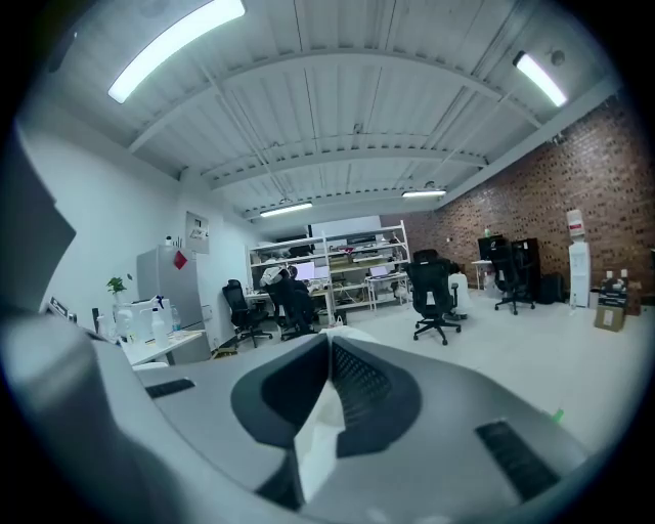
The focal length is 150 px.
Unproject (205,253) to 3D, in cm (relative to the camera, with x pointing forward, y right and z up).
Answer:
(199.2, -192.6, 11.0)

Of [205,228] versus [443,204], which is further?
[443,204]

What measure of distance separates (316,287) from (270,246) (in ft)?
5.86

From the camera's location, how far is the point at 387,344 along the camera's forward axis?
1794 mm

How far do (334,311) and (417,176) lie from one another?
352.5 cm

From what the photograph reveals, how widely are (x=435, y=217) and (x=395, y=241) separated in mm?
1944

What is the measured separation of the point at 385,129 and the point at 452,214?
3216mm

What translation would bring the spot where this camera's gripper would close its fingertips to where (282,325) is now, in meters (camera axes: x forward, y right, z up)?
(1.942, -0.668, -0.881)

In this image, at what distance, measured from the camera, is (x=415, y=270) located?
1.68 m

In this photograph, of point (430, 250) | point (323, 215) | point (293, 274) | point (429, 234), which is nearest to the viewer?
point (430, 250)

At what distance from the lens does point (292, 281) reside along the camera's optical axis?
2.10 m

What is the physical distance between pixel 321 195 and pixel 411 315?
10.813ft

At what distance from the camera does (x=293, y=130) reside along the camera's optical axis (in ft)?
5.30

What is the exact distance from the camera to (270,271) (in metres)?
1.94

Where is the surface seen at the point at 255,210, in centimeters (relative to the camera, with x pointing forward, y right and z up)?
(368.7, -195.6, 130.9)

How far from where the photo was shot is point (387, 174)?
2944 millimetres

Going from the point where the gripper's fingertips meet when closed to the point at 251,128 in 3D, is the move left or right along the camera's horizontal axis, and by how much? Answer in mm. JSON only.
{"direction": "left", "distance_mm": 966}

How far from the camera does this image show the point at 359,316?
303.0 centimetres

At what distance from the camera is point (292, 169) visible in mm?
2196

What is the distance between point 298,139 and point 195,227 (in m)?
1.95

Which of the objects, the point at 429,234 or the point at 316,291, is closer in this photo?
the point at 316,291

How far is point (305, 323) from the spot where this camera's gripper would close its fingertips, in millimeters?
2068

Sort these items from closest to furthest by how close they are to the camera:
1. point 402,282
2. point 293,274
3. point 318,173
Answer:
point 293,274 → point 318,173 → point 402,282

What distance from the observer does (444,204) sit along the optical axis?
3723 millimetres

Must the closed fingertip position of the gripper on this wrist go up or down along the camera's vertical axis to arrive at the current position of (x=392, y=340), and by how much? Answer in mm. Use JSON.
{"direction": "down", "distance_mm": 1027}

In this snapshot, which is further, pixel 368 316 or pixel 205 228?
pixel 368 316

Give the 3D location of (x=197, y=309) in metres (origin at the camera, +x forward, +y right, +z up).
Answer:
(1.368, -1.495, -0.552)
